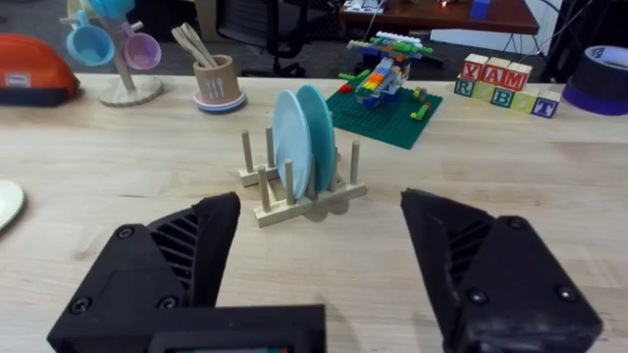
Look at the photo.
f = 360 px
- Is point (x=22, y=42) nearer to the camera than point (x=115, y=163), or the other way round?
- Point (x=115, y=163)
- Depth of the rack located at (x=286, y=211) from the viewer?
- 0.373 meters
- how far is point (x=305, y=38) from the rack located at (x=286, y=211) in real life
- 1.759 meters
